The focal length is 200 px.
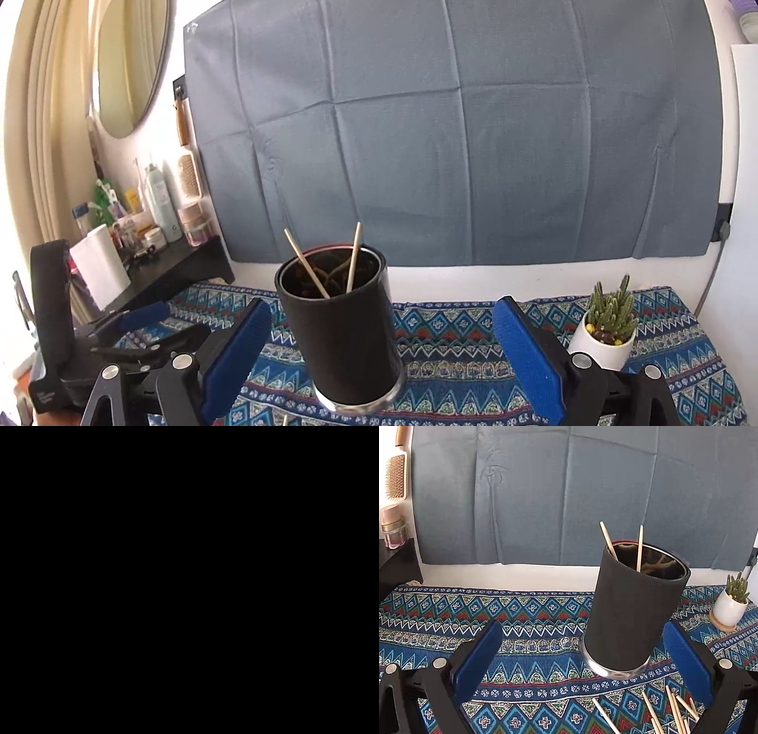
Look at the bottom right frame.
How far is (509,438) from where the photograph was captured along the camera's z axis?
319 mm

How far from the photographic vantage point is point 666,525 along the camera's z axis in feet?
1.53

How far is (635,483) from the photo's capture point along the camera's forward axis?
40.1cm

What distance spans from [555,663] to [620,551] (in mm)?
180

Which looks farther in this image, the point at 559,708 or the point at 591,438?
the point at 591,438

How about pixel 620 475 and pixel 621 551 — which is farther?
pixel 620 475

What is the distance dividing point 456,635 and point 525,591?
6.52 inches

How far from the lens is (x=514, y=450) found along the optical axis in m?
0.34

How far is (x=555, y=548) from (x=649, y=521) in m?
0.24

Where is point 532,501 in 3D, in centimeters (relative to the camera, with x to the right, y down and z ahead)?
(-8.0, -16.8, 40.1)

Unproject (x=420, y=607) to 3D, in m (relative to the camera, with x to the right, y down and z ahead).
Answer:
(-0.286, 0.058, 0.307)

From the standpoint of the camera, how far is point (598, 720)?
0.651 feet

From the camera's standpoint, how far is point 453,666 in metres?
0.07

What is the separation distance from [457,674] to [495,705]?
0.18 metres

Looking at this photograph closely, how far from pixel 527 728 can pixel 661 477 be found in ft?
1.77

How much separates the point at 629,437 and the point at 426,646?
0.56 meters

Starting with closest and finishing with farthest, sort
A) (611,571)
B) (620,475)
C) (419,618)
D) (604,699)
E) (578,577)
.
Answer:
(611,571) → (604,699) → (419,618) → (620,475) → (578,577)

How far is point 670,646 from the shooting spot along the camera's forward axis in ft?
0.32

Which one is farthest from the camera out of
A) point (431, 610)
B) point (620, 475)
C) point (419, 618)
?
point (620, 475)

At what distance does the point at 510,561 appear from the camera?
47.4cm

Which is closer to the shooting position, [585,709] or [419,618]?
[585,709]

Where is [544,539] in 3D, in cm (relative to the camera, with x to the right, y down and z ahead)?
(-5.7, -9.3, 45.5)

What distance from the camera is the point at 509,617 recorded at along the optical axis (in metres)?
0.33
